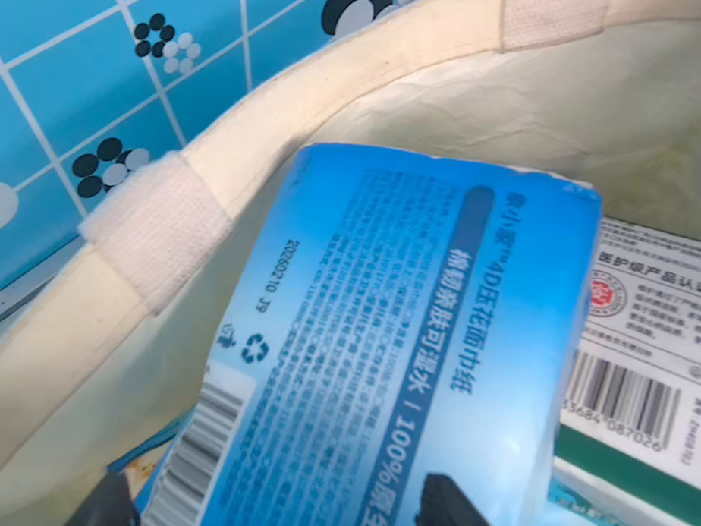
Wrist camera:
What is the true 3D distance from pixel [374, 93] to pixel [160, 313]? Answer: about 10.4 cm
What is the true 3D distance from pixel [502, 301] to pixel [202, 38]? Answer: about 38.4 cm
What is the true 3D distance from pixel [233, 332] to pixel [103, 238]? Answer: about 4.8 cm
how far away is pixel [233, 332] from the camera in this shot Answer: about 14.8 cm
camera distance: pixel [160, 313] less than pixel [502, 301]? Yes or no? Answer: no
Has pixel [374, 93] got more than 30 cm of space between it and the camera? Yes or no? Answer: no
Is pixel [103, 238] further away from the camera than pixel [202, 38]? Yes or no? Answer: no
